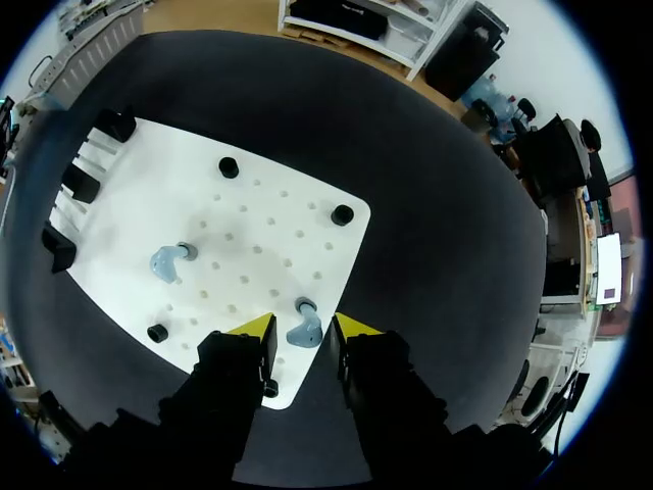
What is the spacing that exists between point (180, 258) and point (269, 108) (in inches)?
5.34

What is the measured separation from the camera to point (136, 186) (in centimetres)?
12.2

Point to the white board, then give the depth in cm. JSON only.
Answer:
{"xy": [267, 238], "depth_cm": 13.4}

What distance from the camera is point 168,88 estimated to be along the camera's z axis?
5.67 inches

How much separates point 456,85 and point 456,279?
1887 mm

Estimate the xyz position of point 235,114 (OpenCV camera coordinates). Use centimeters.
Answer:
(-6.4, -10.2, 14.9)

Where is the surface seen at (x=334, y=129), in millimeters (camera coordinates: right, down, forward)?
(18, -89, 160)

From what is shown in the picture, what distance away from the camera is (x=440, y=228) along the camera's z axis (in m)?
0.163

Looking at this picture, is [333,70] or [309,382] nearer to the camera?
[309,382]

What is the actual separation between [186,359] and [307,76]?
262mm

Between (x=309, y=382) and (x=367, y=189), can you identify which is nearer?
(x=309, y=382)

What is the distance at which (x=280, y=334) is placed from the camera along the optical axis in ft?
0.412

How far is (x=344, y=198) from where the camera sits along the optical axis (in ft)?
0.480

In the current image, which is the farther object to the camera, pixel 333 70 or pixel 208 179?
pixel 333 70

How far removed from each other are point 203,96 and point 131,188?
0.341 feet

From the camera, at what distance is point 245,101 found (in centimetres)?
15.3

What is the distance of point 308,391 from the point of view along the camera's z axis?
0.125 meters

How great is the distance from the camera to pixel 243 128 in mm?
148
